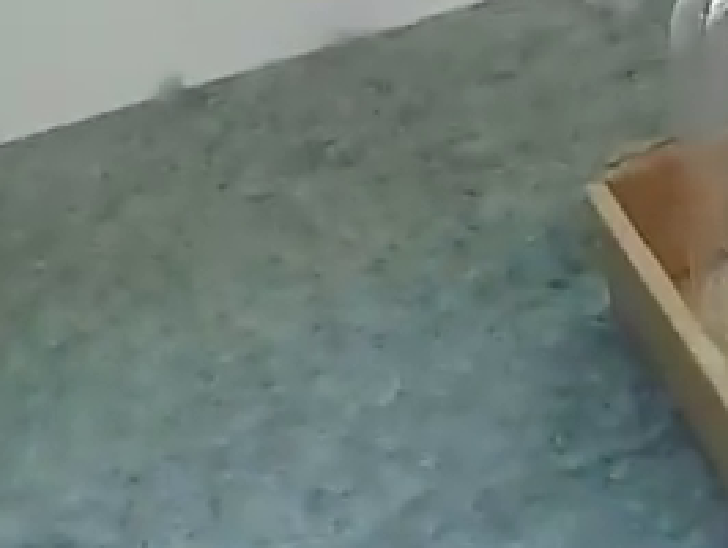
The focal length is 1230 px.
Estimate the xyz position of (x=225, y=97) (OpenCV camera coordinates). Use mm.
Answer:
(-47, -61, 450)

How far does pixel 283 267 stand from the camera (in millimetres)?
373

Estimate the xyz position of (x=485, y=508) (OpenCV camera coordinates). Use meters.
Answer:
(0.028, 0.055, 0.288)

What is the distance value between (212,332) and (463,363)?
0.077 meters

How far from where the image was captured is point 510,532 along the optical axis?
0.921ft

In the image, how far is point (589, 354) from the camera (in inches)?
12.43

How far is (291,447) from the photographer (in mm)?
318

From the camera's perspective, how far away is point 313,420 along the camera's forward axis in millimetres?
324

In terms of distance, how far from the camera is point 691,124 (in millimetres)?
279

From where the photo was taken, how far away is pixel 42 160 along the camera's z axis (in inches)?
17.67

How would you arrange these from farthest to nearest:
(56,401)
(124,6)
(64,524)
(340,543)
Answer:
(124,6), (56,401), (64,524), (340,543)

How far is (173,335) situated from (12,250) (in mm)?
80

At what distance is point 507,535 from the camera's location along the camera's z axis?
0.280 m

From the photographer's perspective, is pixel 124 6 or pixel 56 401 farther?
pixel 124 6

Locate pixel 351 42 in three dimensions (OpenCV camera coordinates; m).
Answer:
(-0.004, -0.082, 0.458)

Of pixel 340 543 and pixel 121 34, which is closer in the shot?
pixel 340 543

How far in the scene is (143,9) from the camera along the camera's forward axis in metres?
0.445

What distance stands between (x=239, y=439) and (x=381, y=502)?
0.048 meters

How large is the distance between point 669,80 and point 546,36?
0.173 feet

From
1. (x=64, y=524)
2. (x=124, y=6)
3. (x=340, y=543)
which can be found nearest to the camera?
(x=340, y=543)

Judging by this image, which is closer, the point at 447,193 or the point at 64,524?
the point at 64,524

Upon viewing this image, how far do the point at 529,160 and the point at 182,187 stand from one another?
0.377 ft

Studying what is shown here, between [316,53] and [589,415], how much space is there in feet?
0.680
